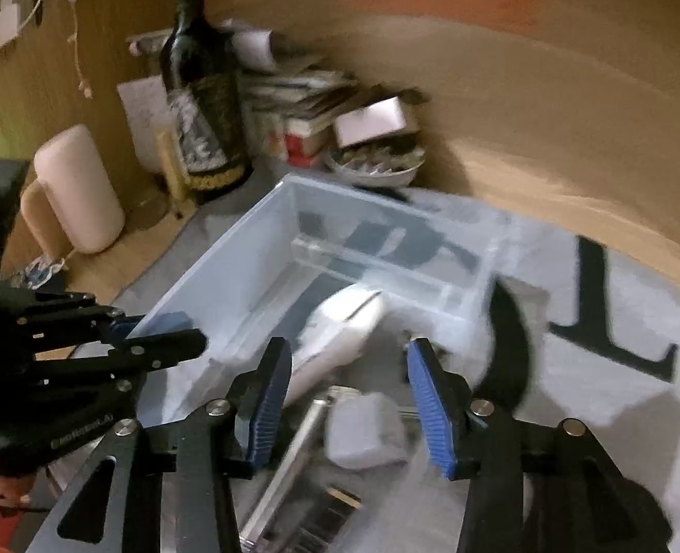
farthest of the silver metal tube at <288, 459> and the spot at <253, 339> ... the spot at <253, 339>
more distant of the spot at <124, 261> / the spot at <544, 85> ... the spot at <124, 261>
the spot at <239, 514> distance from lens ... 0.142 m
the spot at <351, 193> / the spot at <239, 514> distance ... 0.220 m
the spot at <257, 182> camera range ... 0.323 m
